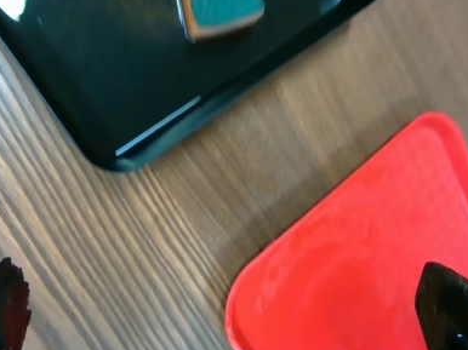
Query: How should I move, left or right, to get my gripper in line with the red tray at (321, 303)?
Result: Right
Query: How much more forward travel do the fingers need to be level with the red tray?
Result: 178 millimeters
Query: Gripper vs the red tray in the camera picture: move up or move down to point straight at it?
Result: Down
